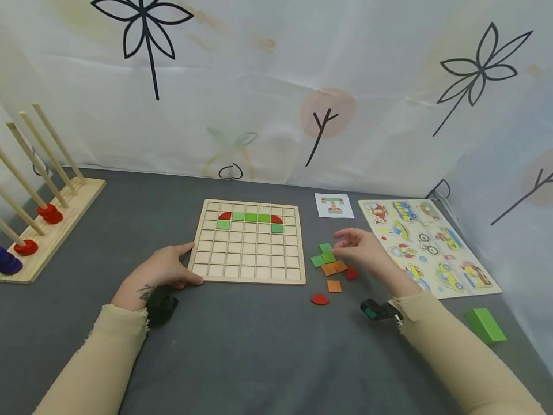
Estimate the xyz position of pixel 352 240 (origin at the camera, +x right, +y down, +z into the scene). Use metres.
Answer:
(0.145, 0.069, 0.517)

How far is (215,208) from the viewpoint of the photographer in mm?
621

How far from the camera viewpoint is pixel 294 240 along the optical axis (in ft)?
1.922

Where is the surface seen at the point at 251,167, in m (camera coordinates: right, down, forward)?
(-0.064, -0.112, 0.693)

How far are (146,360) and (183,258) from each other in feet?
0.614

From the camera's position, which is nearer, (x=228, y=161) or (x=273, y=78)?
(x=273, y=78)

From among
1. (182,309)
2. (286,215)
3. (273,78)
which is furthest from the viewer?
(286,215)

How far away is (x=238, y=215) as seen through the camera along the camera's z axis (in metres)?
0.616

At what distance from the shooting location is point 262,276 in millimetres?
514

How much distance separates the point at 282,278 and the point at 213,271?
131mm

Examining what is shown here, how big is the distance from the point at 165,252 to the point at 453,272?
58.6 cm

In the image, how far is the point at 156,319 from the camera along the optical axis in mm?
425

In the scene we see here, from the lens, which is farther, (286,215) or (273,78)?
(286,215)

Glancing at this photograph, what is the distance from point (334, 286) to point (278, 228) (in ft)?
0.586

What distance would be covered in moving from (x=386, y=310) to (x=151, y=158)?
61.2 centimetres

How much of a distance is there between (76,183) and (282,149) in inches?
18.26

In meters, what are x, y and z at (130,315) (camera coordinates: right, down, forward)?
(-0.194, 0.160, 0.361)

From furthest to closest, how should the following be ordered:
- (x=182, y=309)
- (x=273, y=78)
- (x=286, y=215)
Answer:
(x=286, y=215) > (x=273, y=78) > (x=182, y=309)

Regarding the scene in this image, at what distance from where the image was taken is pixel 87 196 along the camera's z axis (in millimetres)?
596

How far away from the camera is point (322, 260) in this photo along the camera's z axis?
1.825 ft

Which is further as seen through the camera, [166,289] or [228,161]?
[228,161]

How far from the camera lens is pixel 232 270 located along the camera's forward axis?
20.27 inches

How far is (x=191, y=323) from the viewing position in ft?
1.429
